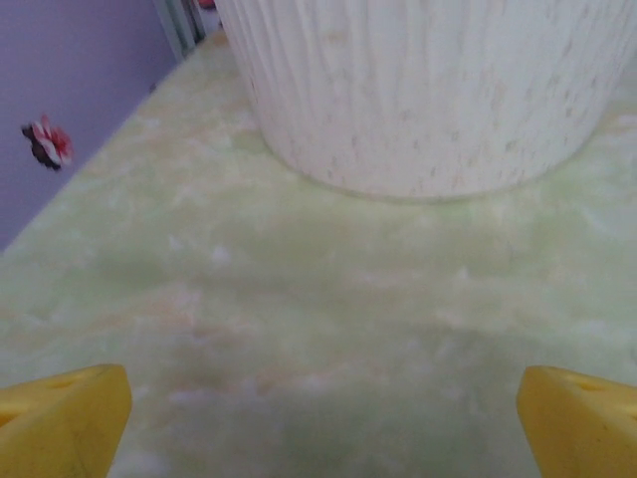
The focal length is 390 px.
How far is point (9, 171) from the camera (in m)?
0.290
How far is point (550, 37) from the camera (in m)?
0.138
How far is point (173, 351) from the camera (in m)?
0.162
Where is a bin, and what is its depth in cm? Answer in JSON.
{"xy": [428, 90], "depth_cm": 15.3}
